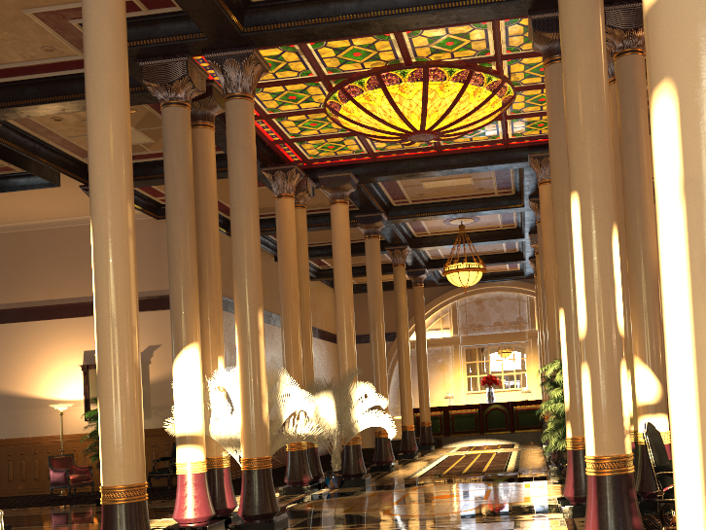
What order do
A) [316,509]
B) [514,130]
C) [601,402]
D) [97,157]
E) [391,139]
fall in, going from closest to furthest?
[601,402], [97,157], [316,509], [391,139], [514,130]

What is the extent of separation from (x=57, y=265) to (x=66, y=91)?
29.2 ft

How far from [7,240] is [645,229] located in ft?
52.3

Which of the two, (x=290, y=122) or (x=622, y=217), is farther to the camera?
(x=290, y=122)

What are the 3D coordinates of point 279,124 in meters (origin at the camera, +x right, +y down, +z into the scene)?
(-1.20, -2.26, 14.49)

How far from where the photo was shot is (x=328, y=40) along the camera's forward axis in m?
11.3

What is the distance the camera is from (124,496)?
6.85 meters

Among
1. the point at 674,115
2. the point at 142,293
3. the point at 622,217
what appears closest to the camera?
the point at 674,115

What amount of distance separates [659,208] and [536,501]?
9.31 m

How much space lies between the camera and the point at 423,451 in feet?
84.9

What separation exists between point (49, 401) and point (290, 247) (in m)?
8.06

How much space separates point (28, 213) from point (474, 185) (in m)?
9.94

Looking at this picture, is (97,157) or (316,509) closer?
(97,157)

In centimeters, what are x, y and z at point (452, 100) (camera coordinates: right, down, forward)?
(143, -236, 1261)

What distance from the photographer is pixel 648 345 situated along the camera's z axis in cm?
942

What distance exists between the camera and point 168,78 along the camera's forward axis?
11.0 metres

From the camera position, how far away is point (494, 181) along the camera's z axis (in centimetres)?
1851

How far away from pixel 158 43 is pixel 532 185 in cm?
942

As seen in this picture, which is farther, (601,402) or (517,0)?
(517,0)

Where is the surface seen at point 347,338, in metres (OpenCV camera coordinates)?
(-0.07, 1.39, 15.91)

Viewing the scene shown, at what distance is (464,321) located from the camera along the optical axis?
31679 mm

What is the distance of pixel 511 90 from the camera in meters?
13.1

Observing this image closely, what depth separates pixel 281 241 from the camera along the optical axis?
614 inches
